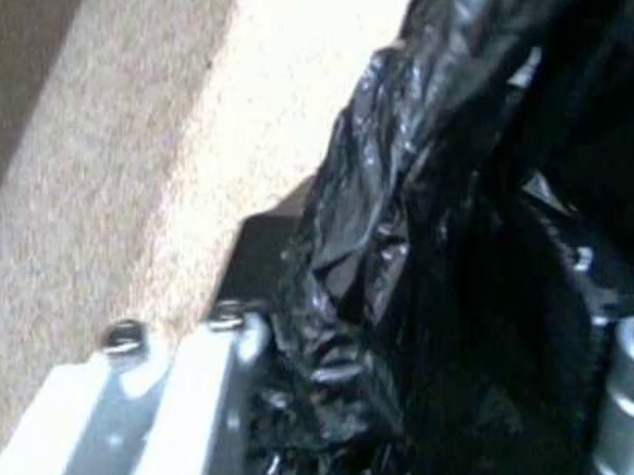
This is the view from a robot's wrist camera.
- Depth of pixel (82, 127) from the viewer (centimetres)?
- Depth: 44.1 centimetres.
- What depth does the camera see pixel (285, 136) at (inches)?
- It's 15.7 inches away.
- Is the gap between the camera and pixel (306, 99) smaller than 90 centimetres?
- Yep
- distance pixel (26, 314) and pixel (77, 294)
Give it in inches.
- Looks like 1.7 inches.
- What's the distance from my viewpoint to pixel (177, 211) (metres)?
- Its depth is about 0.406 metres.
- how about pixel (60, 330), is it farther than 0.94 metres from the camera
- Nope
